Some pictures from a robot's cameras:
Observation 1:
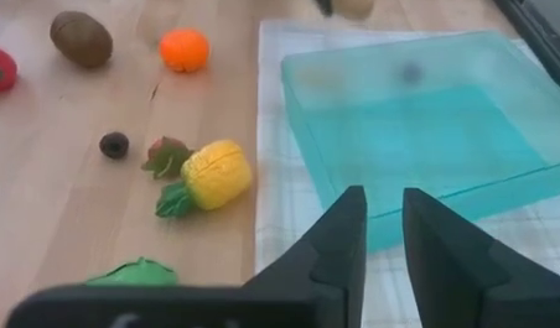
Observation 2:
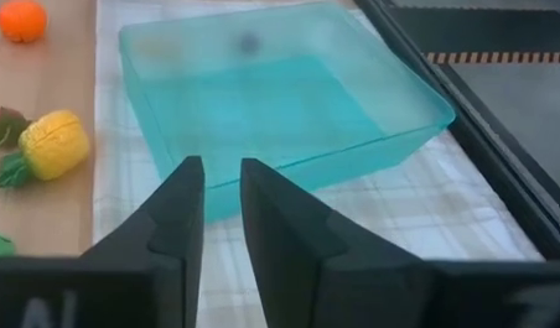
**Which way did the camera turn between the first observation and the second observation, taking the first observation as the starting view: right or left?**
right

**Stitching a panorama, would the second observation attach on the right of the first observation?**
yes

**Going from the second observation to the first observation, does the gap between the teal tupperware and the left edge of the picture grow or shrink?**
grow

